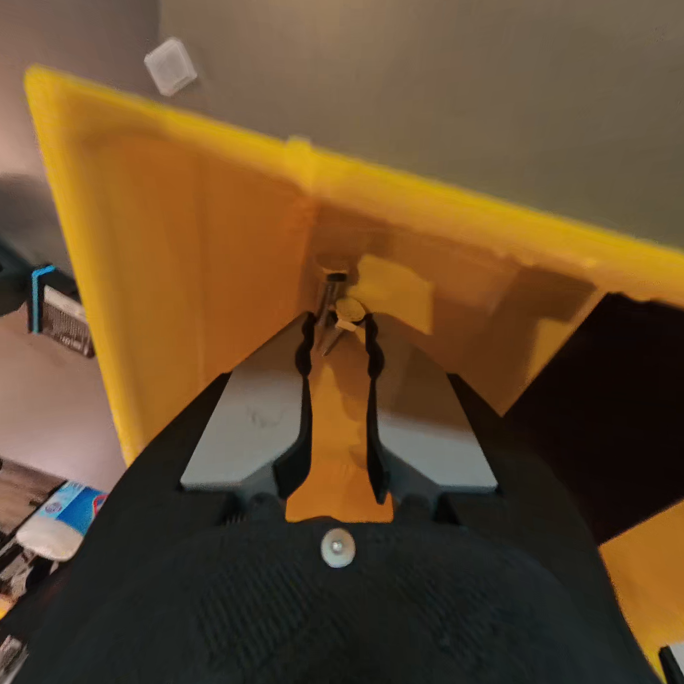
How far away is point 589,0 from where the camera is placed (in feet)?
0.292

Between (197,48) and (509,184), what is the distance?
0.432ft

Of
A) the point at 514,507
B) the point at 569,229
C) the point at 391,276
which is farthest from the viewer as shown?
the point at 391,276

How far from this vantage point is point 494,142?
111 millimetres

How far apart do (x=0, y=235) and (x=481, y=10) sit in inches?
10.55

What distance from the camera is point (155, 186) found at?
0.052 meters

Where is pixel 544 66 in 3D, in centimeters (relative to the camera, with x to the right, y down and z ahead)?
(6.7, -9.2, 9.8)

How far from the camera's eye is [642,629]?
0.598 feet

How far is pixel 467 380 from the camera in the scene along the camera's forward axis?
0.164 metres

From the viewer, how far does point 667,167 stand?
0.105 m

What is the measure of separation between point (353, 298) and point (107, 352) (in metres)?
0.107

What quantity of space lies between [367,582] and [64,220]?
0.072 metres

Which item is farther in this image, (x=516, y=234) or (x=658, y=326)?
(x=658, y=326)

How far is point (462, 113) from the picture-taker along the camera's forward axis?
10.8 centimetres

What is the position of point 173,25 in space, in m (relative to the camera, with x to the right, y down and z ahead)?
(-0.063, -0.119, 0.110)

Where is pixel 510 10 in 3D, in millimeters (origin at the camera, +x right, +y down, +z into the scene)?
(53, -104, 93)

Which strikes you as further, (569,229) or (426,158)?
(426,158)

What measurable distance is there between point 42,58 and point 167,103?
56mm

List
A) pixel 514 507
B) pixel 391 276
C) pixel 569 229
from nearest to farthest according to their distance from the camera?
1. pixel 569 229
2. pixel 514 507
3. pixel 391 276

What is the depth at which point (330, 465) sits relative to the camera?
0.222m

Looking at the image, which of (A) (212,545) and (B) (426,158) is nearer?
(A) (212,545)

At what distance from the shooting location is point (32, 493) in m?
3.029

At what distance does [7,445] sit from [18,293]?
0.899 feet
